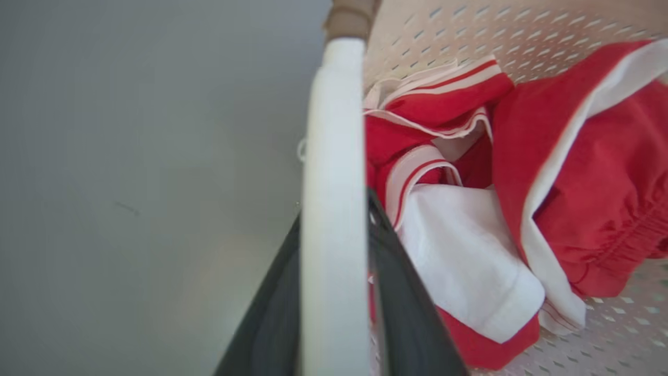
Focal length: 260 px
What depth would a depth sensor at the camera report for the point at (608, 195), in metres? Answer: roughly 0.114 metres
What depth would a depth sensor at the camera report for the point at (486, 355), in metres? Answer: roughly 0.134 metres
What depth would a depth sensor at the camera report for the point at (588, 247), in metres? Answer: roughly 0.126 metres
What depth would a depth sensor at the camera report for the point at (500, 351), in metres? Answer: roughly 0.132 metres
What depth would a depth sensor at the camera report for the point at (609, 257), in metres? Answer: roughly 0.126 metres
